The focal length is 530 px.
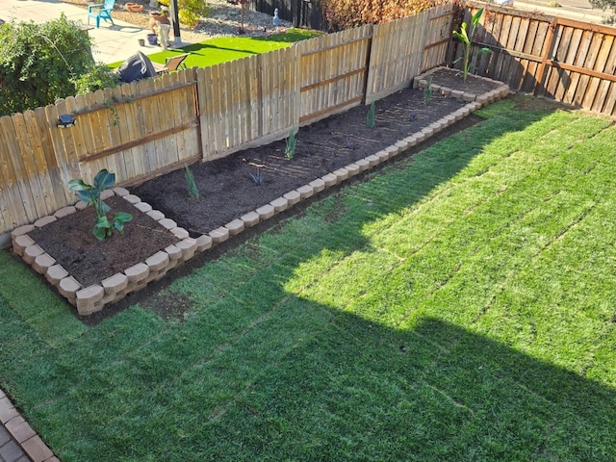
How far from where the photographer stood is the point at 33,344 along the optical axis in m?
5.44

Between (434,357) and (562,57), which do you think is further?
(562,57)

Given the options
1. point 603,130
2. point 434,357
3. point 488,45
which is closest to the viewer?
point 434,357

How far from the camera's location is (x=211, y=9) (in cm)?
1853

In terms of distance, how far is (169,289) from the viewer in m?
6.25

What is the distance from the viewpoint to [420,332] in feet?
18.8

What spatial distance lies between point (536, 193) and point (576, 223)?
2.90 feet

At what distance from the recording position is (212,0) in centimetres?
2061

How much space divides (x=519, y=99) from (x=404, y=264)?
702 cm

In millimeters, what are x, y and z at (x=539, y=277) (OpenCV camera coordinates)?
(2897, 584, 6574)

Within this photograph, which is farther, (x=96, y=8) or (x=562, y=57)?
(x=96, y=8)

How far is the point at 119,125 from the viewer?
7.27 metres

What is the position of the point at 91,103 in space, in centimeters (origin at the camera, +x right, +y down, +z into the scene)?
(-282, -167, 687)

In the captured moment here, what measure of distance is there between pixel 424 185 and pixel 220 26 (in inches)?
464

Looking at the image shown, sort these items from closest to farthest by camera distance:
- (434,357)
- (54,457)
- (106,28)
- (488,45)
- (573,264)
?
(54,457)
(434,357)
(573,264)
(488,45)
(106,28)

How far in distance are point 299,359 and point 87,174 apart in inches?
158

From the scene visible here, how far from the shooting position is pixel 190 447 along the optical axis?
14.9 ft

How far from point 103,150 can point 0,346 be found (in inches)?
117

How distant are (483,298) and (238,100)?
4901mm

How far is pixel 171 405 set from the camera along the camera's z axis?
4.88m

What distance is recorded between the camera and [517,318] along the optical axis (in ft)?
19.6

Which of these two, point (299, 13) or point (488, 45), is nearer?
point (488, 45)

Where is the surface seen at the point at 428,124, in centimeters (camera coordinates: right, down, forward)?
(237, -209, 1033)
